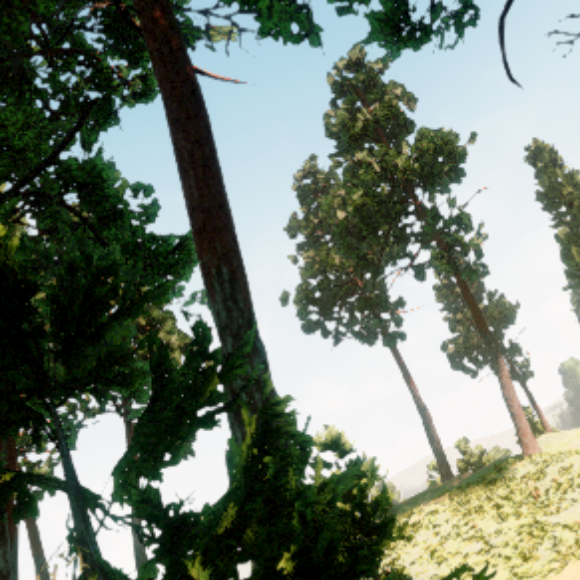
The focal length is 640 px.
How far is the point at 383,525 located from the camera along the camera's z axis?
2.50 metres

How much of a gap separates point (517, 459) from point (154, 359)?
35.7 m

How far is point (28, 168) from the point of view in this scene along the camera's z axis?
17.6 metres

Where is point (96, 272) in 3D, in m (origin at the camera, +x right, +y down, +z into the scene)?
(-0.90, -0.09, 3.38)

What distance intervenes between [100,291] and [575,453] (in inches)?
1192

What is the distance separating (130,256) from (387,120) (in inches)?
1167

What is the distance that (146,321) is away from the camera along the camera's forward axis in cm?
3886

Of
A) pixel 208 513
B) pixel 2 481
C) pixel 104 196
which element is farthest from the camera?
pixel 104 196

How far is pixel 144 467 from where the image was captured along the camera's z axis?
3.03 meters

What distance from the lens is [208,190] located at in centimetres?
942

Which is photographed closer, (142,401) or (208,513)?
(208,513)

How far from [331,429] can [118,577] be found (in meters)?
21.1

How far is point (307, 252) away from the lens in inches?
2068

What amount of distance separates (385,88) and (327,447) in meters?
28.3

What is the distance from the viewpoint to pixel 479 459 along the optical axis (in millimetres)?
49992

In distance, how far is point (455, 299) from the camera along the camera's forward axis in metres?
59.8

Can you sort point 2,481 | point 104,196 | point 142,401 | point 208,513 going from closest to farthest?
point 208,513 → point 2,481 → point 104,196 → point 142,401

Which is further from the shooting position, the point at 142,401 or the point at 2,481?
the point at 142,401

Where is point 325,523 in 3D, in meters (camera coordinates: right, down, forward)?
(0.15, 0.86, 2.41)

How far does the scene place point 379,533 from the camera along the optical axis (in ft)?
8.20

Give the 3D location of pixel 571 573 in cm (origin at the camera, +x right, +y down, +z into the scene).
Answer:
(878, 886, 1876)

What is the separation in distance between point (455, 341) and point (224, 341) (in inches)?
1983
